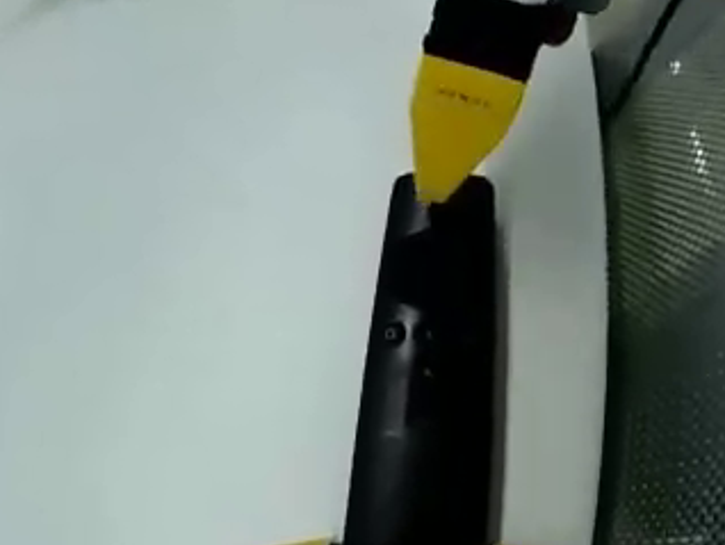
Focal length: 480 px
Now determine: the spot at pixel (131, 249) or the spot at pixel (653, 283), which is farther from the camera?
The spot at pixel (131, 249)
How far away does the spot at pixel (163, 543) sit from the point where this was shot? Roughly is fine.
~13 centimetres
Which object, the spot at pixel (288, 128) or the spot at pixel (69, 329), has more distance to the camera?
The spot at pixel (288, 128)
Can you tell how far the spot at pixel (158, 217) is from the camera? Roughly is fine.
~20 centimetres
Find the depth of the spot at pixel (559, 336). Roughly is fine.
~15 centimetres
